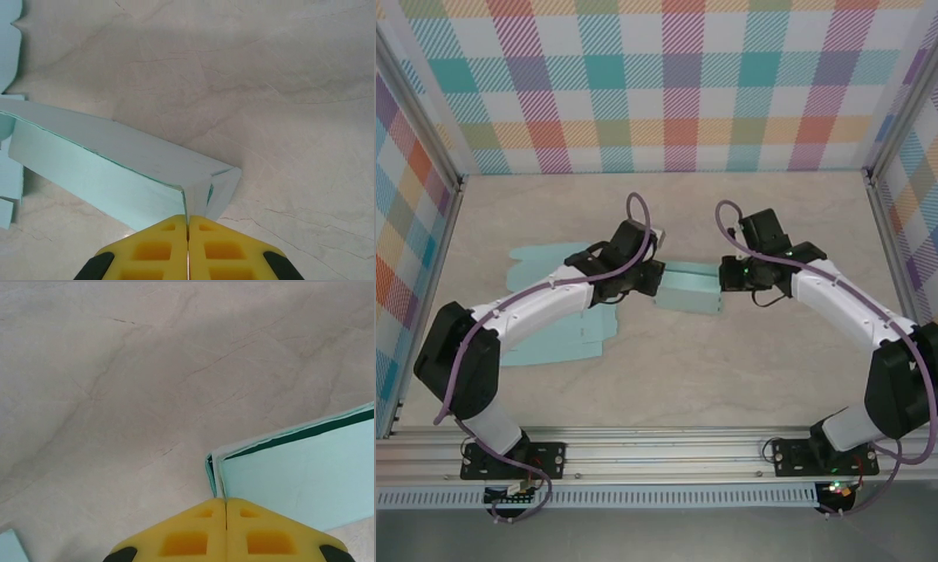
[request] From the tips of the fingers, how far forward along the approach axis is the box at (348,463)? Round it.
[reply] 1 inch
[request] Tell me if the tool tip is pointed at the box at (348,463) with no more than 1 inch of miss. Answer yes or no.
[reply] No
